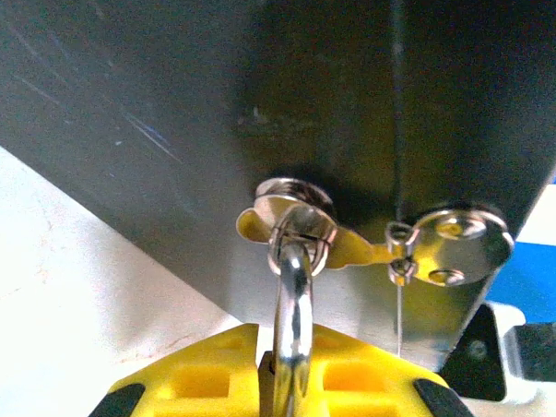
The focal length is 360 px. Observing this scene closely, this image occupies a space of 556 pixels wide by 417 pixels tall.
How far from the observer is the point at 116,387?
0.06 metres

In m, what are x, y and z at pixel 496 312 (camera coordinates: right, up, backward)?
(0.101, -0.048, -0.168)

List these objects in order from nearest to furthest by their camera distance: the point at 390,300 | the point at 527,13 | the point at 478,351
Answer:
the point at 527,13
the point at 390,300
the point at 478,351

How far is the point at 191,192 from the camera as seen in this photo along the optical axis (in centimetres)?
7.4

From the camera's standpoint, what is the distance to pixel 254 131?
5.5 cm

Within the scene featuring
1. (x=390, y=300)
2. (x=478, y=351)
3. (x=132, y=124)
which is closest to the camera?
(x=132, y=124)

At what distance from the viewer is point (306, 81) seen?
0.04 meters

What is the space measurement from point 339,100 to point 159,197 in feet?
0.16

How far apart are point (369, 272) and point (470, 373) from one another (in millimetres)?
129

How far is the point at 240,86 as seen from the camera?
0.159 feet

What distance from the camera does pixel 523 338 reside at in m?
0.16

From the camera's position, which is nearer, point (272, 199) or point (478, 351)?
point (272, 199)

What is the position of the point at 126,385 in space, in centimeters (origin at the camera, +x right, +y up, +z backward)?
(-2.7, -3.1, -6.3)

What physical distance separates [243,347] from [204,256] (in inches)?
1.20

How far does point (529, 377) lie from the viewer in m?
0.15

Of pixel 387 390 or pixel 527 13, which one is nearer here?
pixel 527 13

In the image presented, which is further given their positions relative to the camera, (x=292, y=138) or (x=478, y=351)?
(x=478, y=351)

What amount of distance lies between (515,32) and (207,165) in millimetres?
47

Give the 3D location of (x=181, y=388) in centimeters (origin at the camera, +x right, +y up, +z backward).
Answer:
(-1.8, -3.3, -6.7)

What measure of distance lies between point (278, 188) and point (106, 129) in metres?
0.03

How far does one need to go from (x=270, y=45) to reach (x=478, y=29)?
2.2 centimetres

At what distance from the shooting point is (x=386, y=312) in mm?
103

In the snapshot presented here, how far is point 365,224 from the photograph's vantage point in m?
0.07
